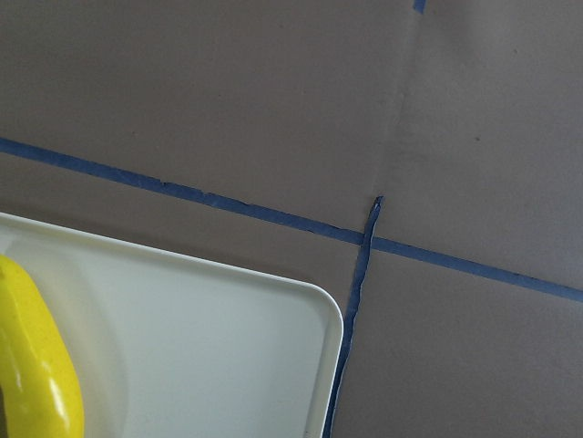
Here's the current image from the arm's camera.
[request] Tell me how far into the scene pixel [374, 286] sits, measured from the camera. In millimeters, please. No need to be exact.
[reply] 344 millimetres from the camera.
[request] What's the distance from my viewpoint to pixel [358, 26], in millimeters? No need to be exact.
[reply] Somewhere near 360 millimetres.
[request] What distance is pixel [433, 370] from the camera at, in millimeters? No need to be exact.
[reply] That's 347 millimetres.
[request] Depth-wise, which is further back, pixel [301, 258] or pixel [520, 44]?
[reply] That's pixel [520, 44].
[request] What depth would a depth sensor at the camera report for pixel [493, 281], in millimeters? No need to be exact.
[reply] 363 millimetres from the camera.
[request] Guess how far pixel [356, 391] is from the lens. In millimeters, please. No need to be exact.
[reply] About 334 millimetres.
